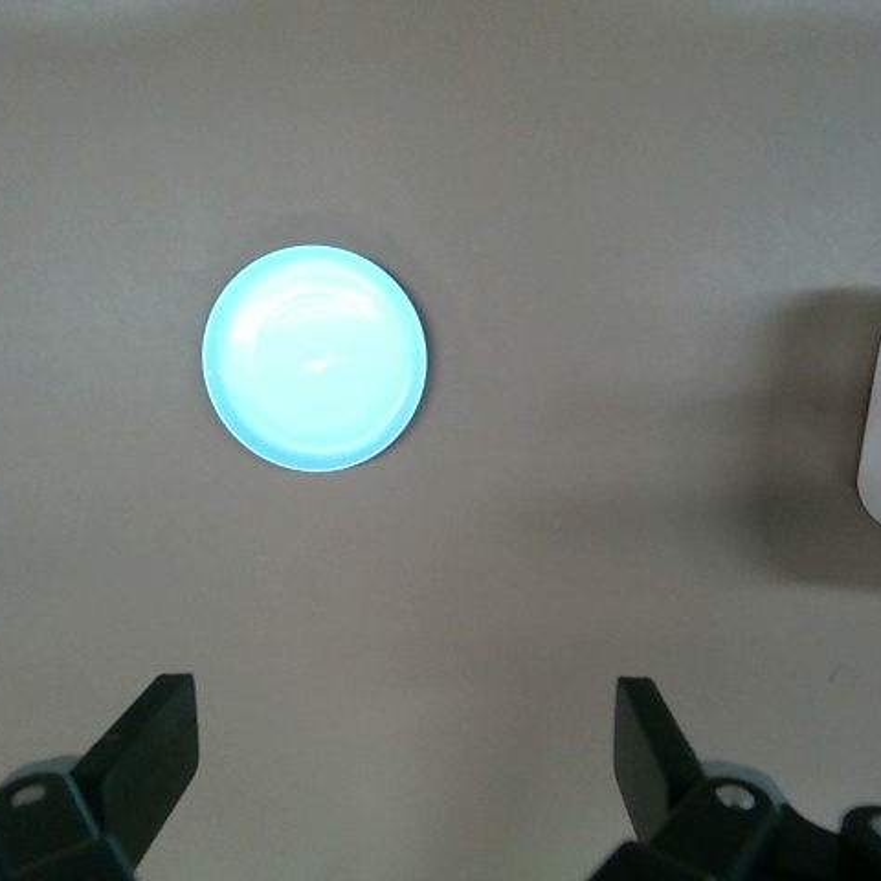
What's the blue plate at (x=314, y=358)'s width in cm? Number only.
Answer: 18.5
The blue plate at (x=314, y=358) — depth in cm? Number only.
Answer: 59.5
